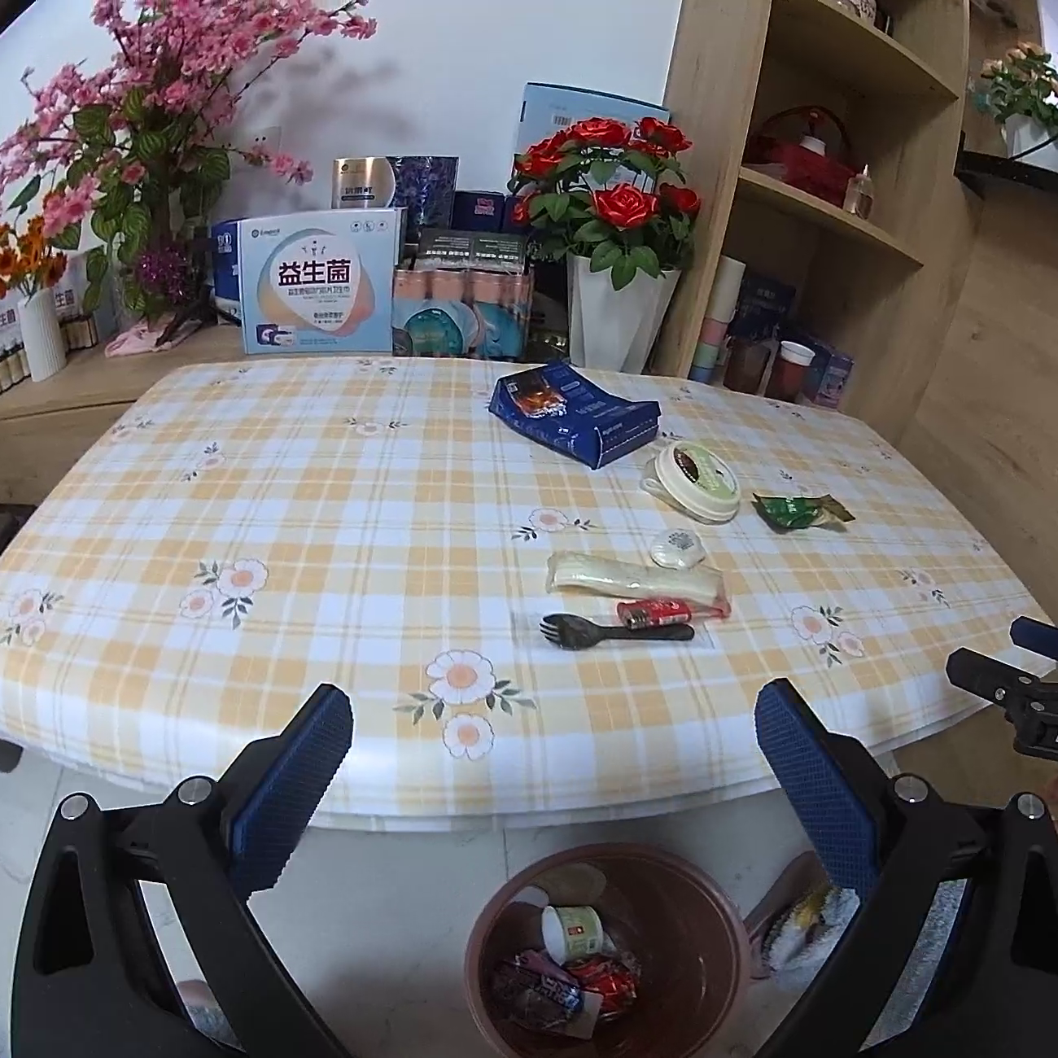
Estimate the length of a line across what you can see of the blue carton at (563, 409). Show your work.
Physical size ~ 17.3 cm
Edges: (497, 380), (646, 445)
Size in pixels = sqrt((646 - 497)**2 + (445 - 380)**2) = 163 px
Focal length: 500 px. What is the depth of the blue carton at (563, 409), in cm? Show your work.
Distance from the camera = focal length * physical size / size in pixels = 500 * 17.3 / 163 = 53.1 cm
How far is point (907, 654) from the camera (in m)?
0.341
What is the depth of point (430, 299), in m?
0.627
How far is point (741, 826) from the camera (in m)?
0.683
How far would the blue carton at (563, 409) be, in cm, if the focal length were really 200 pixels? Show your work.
Distance from the camera = focal length * physical size / size in pixels = 200 * 17.3 / 163 = 21.2 cm
